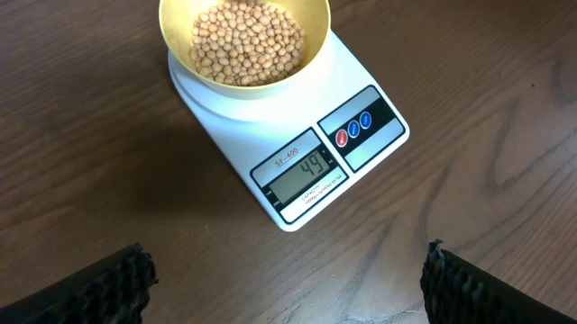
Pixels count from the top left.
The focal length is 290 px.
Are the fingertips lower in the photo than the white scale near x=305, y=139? Yes
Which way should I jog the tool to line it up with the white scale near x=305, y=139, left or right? Right
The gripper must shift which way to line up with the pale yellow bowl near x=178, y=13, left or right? Left
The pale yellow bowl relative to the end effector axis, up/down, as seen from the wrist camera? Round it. Up: 8 centimetres
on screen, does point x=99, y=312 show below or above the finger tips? Below
